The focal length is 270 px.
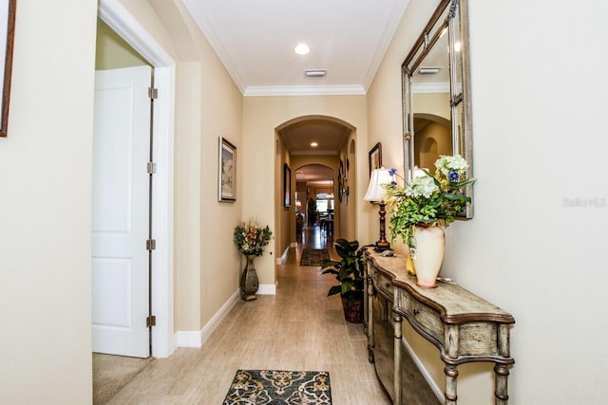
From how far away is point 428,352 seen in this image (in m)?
1.90

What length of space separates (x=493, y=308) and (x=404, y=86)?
1786 millimetres

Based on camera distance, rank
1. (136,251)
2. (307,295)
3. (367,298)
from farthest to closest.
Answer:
(307,295) → (367,298) → (136,251)

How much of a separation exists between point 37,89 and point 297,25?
2.19 meters

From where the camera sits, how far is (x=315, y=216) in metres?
18.8

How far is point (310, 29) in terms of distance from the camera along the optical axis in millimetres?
2672

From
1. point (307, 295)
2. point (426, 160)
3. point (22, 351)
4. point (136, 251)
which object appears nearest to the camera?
point (22, 351)

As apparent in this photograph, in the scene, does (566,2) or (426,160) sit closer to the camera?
(566,2)

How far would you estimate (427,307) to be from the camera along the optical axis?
3.91 ft

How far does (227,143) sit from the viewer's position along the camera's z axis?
128 inches

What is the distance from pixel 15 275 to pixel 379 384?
2124 mm

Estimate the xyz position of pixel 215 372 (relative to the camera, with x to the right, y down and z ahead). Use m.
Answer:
(-0.69, 1.31, 2.12)

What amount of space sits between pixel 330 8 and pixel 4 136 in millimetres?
2399

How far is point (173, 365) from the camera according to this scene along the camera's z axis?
2203mm

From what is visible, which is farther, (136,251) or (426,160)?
(136,251)

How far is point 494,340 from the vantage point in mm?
1035

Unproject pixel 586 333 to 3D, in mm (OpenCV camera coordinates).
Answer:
(808, 375, 783)

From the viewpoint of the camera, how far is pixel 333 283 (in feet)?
15.2

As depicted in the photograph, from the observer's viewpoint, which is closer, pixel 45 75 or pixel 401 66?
pixel 45 75

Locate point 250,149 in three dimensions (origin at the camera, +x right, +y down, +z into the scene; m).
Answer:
(-0.79, -0.78, 4.00)

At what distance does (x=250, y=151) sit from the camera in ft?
13.1

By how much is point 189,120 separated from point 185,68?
50 cm

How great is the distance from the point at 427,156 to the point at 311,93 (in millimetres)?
2597
